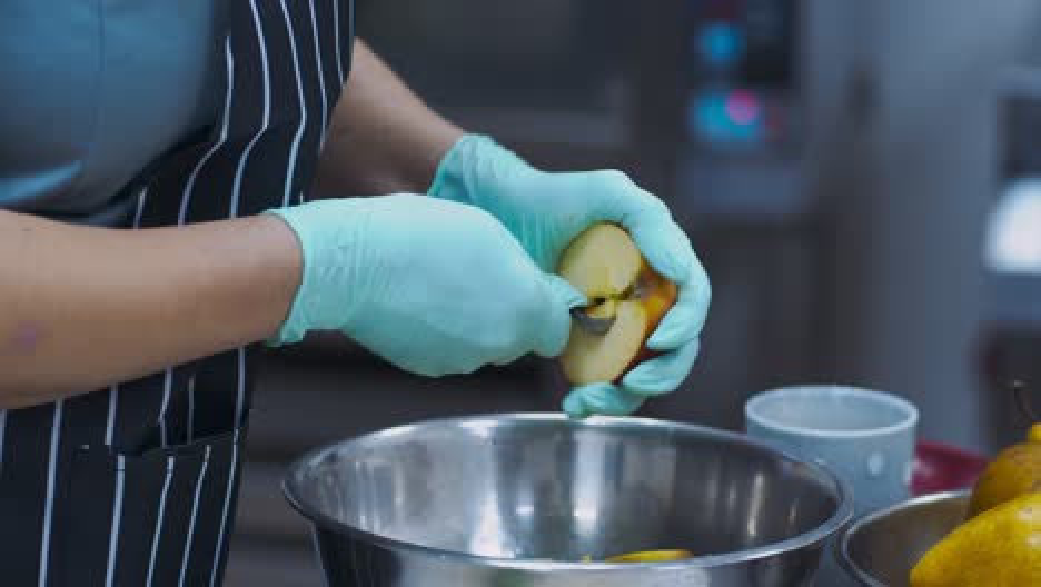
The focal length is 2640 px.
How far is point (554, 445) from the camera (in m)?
1.36
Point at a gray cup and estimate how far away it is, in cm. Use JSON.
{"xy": [844, 436], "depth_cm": 138.6}
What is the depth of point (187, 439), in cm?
134.8
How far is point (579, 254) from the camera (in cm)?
139.0
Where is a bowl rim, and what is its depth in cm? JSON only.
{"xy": [572, 568], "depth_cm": 115.5}
